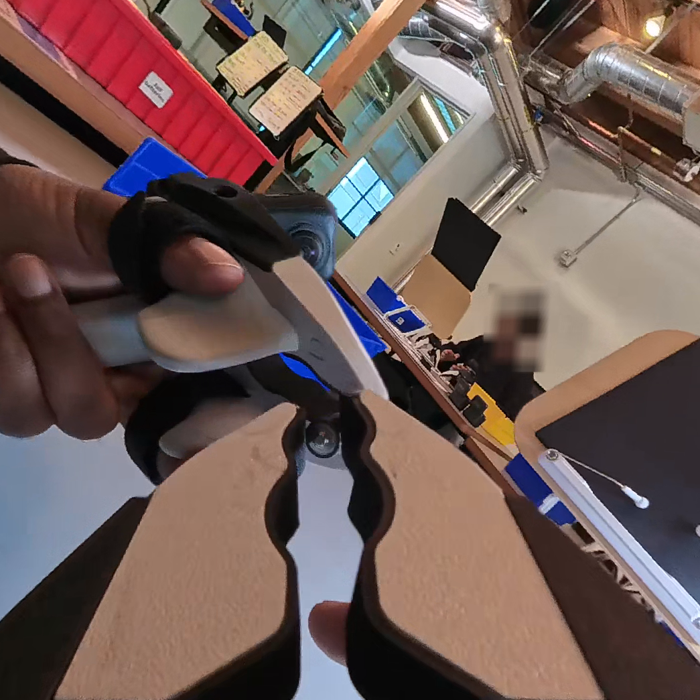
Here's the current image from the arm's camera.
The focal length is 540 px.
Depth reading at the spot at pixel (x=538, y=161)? 539.4 cm.
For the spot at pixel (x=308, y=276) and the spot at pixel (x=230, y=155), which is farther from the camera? The spot at pixel (x=230, y=155).
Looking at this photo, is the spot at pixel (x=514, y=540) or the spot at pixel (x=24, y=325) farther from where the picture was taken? The spot at pixel (x=24, y=325).
